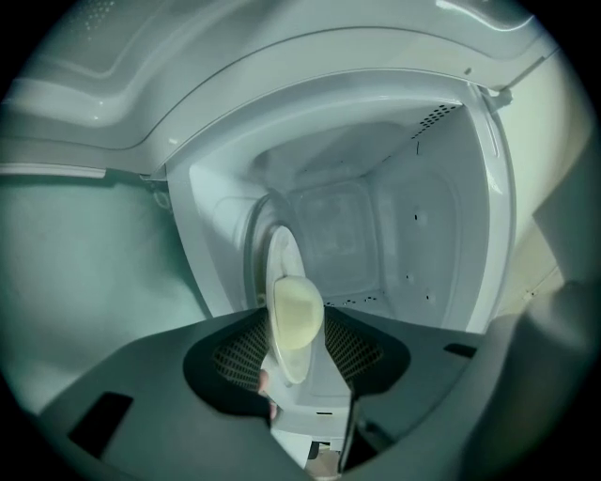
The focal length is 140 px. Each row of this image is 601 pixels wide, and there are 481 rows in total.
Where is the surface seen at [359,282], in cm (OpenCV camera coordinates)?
(14.5, 10.0, 32.0)

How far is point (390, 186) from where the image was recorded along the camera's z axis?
0.653ft

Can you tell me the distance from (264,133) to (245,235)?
8.4cm

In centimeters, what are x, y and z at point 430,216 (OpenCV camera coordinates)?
(15.4, -2.9, 13.0)

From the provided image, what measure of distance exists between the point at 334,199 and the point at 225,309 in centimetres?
27.2

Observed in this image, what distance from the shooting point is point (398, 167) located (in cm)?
15.1

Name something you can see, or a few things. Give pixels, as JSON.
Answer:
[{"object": "dish", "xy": [281, 273]}]

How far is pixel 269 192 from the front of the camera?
0.628ft

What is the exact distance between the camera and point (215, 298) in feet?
0.309

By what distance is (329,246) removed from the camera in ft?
1.037

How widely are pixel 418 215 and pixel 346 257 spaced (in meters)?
0.182

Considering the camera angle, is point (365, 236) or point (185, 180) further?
point (365, 236)

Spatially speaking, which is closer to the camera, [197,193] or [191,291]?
[197,193]

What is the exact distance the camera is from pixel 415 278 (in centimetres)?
18.1

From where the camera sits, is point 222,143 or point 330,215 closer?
point 222,143

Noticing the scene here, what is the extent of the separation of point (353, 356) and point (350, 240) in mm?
262

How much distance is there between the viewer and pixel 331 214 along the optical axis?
29.8 centimetres

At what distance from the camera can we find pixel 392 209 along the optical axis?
219 mm
